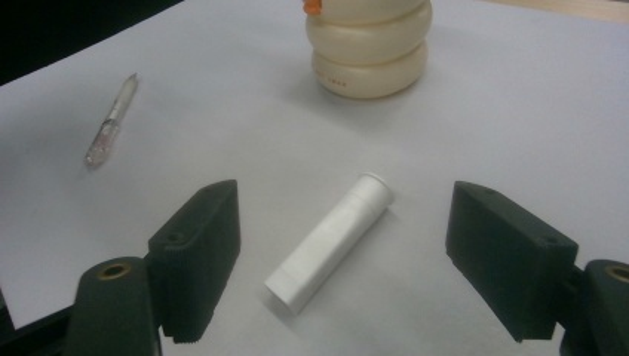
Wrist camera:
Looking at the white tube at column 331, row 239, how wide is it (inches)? 0.9 in
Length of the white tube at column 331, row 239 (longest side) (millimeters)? 94 mm
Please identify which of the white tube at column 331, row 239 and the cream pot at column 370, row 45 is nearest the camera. the white tube
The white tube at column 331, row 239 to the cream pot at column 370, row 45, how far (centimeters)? 14.8 cm
